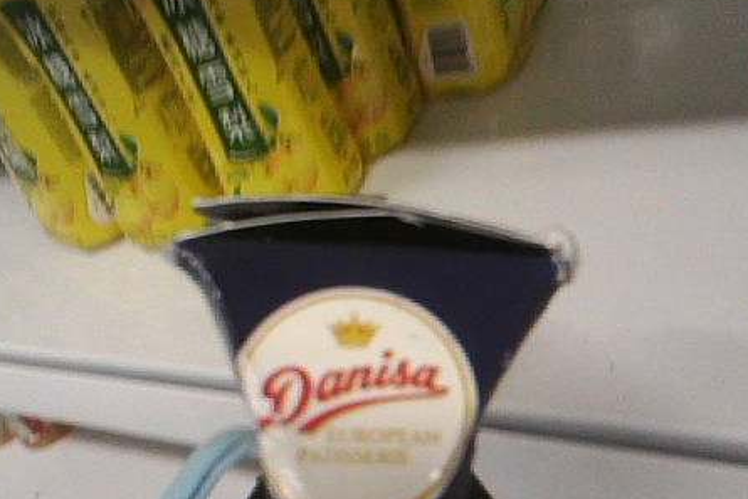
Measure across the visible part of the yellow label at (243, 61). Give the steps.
Physical size ~ 5.8 cm
Endpoints: (186, 91), (300, 32)
Apparent size = sqrt((300 - 186)**2 + (91 - 32)**2) = 128 px
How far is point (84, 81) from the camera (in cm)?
38.3
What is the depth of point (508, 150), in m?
0.407
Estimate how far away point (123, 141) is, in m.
0.401
